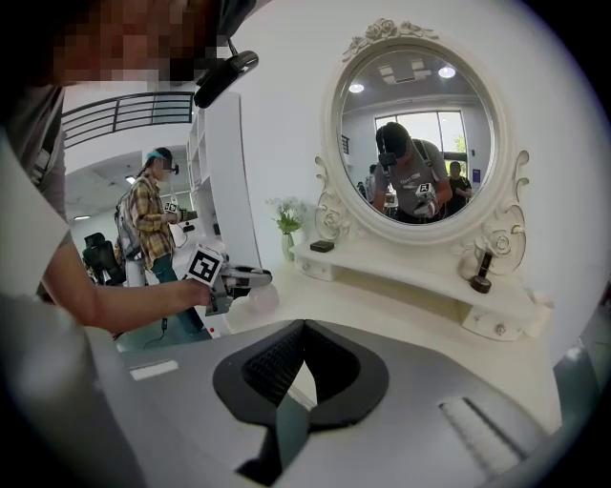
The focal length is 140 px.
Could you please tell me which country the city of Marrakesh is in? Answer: Morocco
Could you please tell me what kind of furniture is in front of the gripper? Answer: A white vanity table
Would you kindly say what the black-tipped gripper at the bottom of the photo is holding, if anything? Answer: Nothing, it seems to be empty
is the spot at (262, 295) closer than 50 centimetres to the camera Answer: Yes
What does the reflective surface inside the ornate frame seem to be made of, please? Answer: Glass
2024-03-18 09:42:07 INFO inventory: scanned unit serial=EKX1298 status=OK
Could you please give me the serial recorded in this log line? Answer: EKX1298
